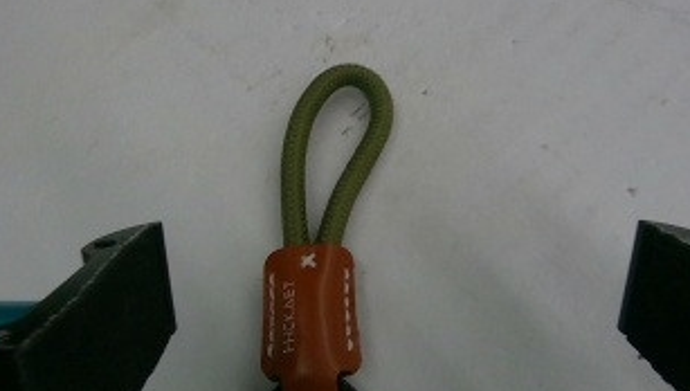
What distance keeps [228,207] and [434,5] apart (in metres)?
0.106

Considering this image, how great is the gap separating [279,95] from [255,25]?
0.036 metres

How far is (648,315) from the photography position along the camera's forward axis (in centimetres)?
8.6

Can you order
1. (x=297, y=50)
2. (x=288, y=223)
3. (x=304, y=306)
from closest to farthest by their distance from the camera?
(x=304, y=306) → (x=288, y=223) → (x=297, y=50)

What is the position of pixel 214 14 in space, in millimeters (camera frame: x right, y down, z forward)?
(-50, -70, 192)

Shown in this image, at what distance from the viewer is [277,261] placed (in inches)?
4.89

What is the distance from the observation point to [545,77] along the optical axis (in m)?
0.162

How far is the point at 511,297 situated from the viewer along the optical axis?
12.8 cm

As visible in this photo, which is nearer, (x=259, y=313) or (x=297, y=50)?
(x=259, y=313)

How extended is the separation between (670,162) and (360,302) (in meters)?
0.100

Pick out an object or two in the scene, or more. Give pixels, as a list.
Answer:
- olive cord key strap (313,259)

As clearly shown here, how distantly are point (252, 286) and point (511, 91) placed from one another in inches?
4.05

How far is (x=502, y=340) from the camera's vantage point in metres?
0.123

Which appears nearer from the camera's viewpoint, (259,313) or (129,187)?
(259,313)

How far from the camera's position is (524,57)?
0.549 ft

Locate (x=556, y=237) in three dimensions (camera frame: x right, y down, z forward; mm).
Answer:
(59, 12, 135)

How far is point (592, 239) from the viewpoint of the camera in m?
0.134

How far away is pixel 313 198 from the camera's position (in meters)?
0.148
